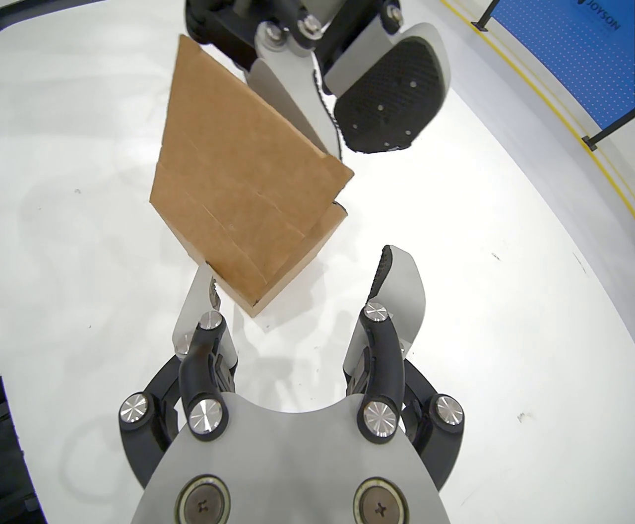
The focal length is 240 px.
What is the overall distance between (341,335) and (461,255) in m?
0.164

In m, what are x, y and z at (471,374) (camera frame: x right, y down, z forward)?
(0.161, 0.105, 0.207)

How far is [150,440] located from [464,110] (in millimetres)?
482

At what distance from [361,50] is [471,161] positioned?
0.948 feet

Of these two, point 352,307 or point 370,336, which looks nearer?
point 370,336

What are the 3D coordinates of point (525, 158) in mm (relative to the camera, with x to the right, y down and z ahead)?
(1464, -658, 1361)

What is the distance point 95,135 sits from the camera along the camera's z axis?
22.9 cm

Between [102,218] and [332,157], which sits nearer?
[332,157]

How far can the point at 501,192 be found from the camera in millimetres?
287

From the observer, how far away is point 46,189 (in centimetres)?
20.5

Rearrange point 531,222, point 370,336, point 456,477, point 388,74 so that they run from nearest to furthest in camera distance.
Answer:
point 370,336
point 388,74
point 456,477
point 531,222

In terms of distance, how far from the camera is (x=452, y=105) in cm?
32.8

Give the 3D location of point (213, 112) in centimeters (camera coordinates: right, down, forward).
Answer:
(-3.2, -5.6, 8.9)

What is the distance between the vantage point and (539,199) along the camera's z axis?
296mm

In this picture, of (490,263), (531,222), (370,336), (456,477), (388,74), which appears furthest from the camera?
(531,222)

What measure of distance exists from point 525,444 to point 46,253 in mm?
449

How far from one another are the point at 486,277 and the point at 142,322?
329 millimetres

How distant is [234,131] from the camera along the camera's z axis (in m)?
0.088

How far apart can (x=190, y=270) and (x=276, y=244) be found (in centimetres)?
13.0

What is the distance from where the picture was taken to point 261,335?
193 millimetres

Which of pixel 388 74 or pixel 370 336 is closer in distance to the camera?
pixel 370 336

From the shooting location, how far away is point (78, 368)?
0.167 m

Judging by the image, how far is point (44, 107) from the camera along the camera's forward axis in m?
0.232
